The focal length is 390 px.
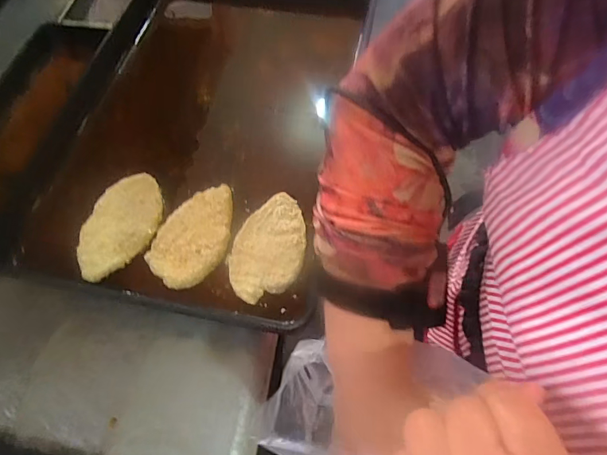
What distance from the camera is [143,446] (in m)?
0.45

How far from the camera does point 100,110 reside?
0.59m

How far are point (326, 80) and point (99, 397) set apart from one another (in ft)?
2.29

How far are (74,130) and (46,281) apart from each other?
0.24 metres

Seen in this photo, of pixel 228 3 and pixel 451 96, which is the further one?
pixel 228 3

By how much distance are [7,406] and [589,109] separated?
62.2 cm

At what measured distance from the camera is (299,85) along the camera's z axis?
33.47 inches

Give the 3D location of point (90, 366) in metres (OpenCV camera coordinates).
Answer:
(-0.262, 0.171, 0.486)

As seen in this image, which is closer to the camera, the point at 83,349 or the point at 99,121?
the point at 83,349

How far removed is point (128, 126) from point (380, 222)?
0.50 m

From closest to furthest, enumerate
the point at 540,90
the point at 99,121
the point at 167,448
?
the point at 540,90, the point at 167,448, the point at 99,121

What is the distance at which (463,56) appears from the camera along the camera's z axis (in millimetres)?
207

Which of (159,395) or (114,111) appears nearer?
(159,395)

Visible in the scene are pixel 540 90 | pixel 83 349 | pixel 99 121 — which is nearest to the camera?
pixel 540 90

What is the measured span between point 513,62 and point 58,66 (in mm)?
743

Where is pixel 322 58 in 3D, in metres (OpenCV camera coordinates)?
(0.038, -0.344, 0.802)

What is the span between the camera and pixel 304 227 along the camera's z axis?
0.50 m

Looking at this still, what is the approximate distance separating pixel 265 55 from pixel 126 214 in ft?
1.57

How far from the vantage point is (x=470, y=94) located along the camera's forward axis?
0.22 metres

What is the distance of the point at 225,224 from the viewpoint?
49.8cm

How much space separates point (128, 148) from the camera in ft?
1.94

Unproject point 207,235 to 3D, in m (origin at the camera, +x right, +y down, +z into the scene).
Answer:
(-0.119, 0.010, 0.489)

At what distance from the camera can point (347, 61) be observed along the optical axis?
31.56 inches
